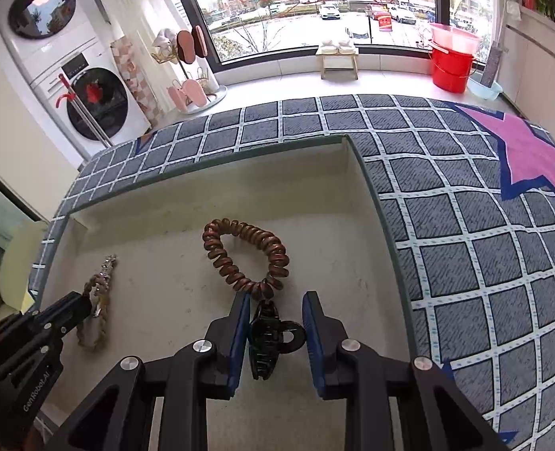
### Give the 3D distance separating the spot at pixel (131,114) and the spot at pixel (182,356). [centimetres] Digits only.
179.5

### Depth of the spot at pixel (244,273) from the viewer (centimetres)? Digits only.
14.7

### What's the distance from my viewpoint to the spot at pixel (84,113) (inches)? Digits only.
30.1

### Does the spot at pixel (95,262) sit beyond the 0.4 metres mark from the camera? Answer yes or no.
no

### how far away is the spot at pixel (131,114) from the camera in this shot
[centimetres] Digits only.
133.9

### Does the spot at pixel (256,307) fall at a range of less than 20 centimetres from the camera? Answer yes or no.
yes

